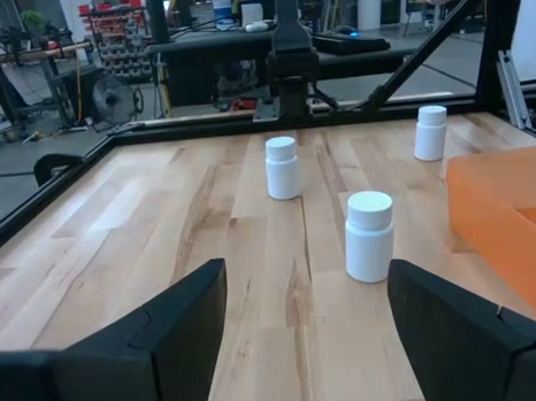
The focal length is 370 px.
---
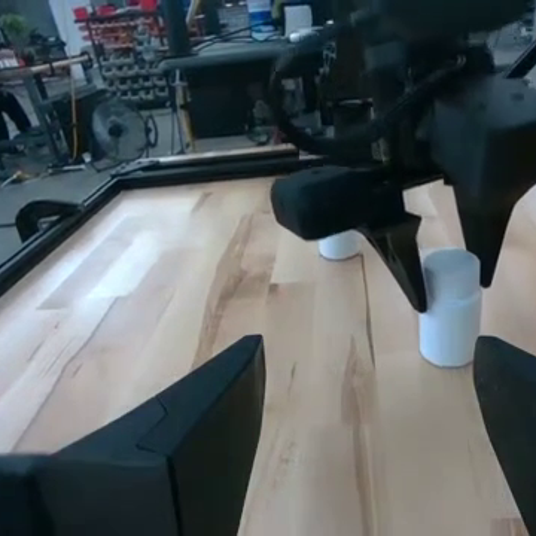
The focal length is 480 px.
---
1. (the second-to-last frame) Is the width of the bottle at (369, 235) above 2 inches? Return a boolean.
false
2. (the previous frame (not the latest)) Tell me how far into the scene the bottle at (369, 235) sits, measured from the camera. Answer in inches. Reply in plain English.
11.9 inches or so.
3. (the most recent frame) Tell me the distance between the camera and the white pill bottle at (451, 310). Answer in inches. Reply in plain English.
Approximately 12.0 inches.
